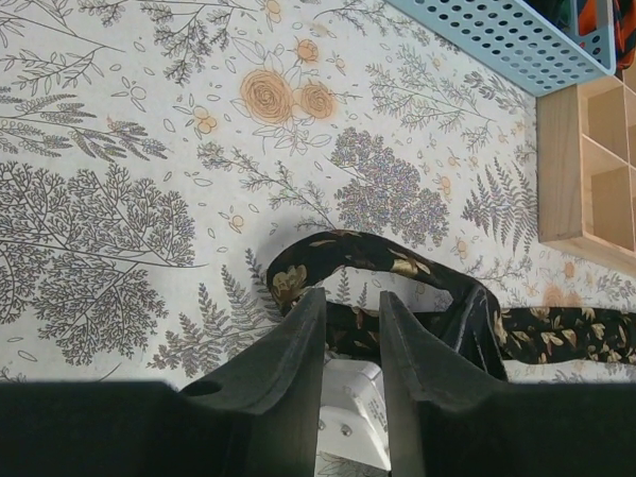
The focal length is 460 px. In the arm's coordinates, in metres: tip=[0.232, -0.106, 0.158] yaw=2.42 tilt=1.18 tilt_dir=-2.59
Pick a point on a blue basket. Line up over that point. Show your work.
Blue basket: pixel (473, 12)
Where the gripper would land: (208, 315)
Offset right in the image ≈ 0.196 m
Offset up in the image ≈ 0.267 m
Image right, in the arm's axes = (cos(yaw), sin(yaw)) = (cos(2.42), sin(2.42)) = (-0.751, 0.661)
Image up, in the arm's axes = (-sin(yaw), cos(yaw)) = (-0.661, -0.751)
Move = offset right · image right + offset up · image up = 0.196 · (-0.751, 0.661) + 0.267 · (-0.661, -0.751) = (-0.324, -0.071) m
New position = tip + move = (0.232, -0.106) + (-0.324, -0.071) = (-0.092, -0.177) m
Distance to move = √((-0.324)² + (-0.071)²) = 0.332 m
Lined up before moving (within 0.02 m)? 0.332 ≥ 0.02, so no
